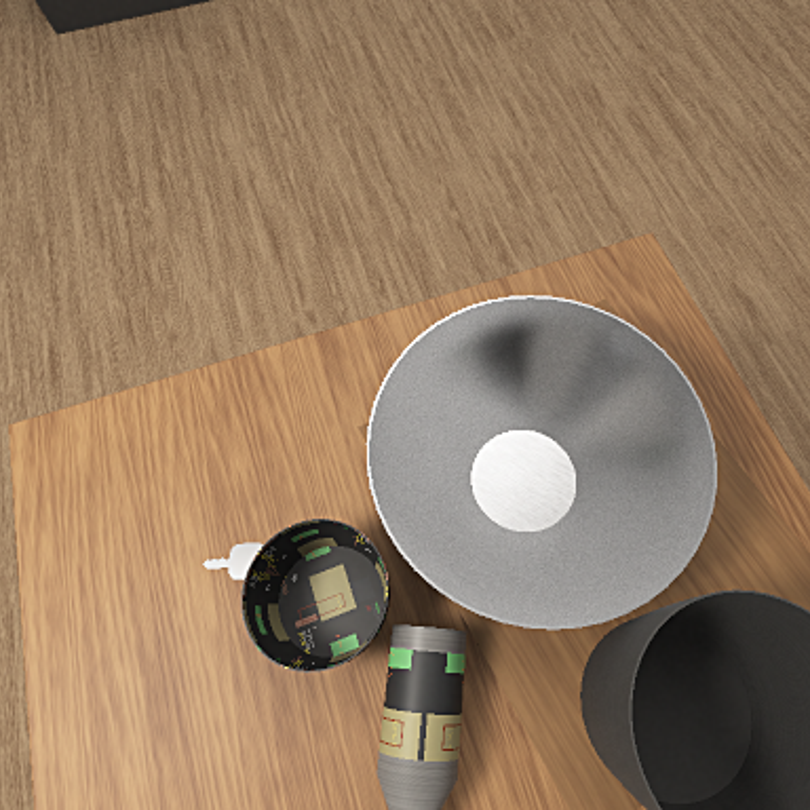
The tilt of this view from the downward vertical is 23°.
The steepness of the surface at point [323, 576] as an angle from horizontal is 0°.
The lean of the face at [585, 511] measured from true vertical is 45°.
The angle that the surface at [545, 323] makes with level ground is 56°.
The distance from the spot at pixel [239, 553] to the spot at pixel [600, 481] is 12 inches.
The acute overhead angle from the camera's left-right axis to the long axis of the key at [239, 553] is 2°.
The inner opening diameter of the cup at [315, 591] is 4 inches.
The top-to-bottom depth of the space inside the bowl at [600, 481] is 4 inches.
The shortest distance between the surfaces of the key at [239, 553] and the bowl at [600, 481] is 5 inches.
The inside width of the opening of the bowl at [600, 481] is 9 inches.
